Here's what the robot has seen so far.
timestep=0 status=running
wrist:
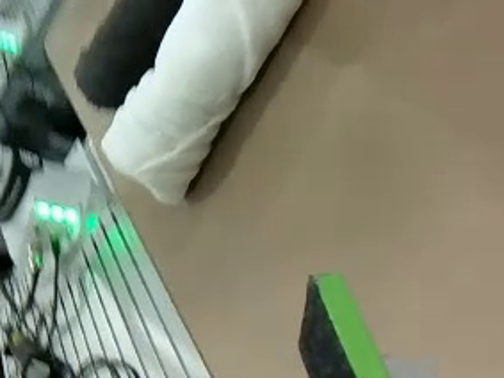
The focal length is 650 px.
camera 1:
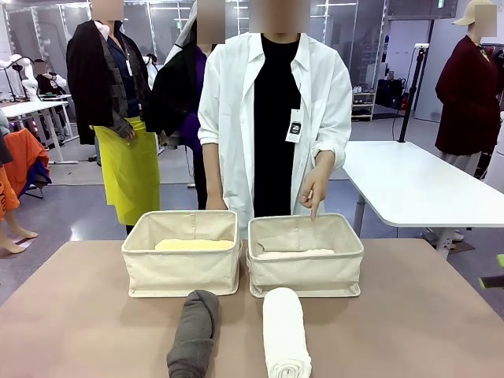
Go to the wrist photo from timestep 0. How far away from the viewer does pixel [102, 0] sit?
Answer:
916 millimeters
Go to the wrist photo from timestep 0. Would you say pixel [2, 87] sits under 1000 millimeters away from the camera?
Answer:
No
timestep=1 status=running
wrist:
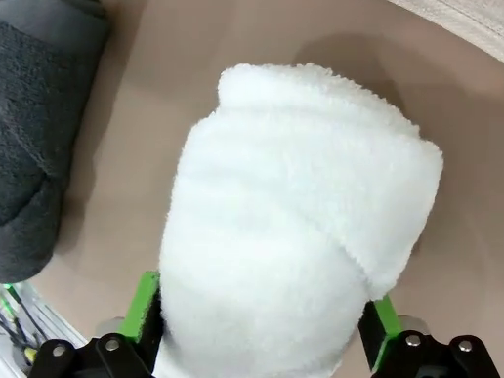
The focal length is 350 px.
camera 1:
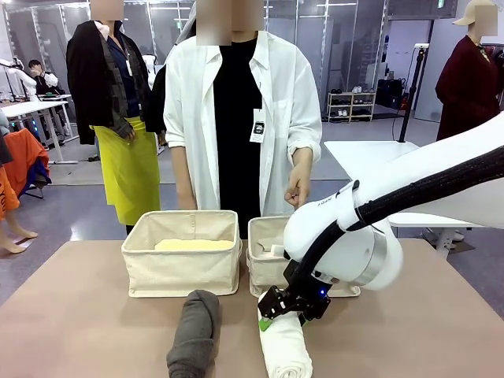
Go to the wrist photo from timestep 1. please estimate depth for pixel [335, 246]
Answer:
101 millimeters
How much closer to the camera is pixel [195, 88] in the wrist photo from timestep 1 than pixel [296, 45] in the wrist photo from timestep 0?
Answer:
324 millimeters
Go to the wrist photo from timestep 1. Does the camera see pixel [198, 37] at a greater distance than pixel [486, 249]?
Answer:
Yes
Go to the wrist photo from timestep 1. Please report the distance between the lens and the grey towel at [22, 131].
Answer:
160 millimeters
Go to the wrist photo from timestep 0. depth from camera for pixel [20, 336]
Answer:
1047 millimeters
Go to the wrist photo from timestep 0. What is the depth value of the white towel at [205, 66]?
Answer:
476 millimeters
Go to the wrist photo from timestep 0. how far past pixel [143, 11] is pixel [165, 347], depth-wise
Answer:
129 millimeters
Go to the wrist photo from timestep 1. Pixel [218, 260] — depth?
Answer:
106 millimeters
